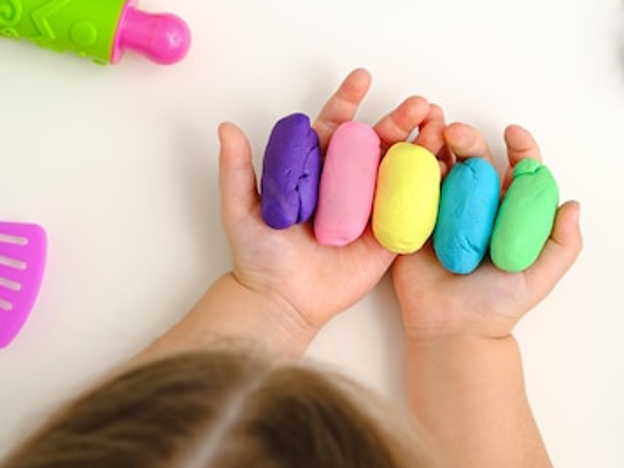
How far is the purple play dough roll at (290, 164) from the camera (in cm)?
64.6
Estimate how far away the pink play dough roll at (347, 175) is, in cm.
65.1
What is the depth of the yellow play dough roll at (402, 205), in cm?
65.0
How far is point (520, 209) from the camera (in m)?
0.649
